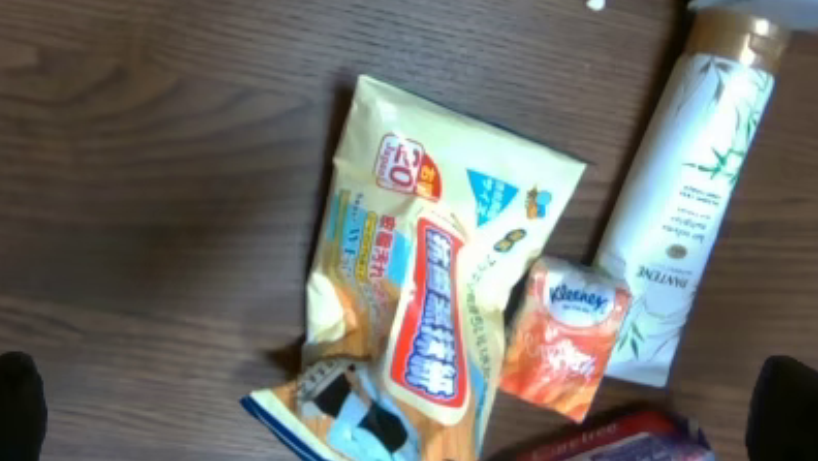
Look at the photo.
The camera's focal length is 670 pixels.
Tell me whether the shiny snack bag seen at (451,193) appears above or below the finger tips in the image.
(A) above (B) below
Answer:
A
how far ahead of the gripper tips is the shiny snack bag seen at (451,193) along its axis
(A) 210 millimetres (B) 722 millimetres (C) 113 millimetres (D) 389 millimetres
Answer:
A
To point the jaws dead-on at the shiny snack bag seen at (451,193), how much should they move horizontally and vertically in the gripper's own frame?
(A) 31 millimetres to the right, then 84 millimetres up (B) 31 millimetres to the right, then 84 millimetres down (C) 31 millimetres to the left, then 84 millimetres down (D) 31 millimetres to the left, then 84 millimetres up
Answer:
B
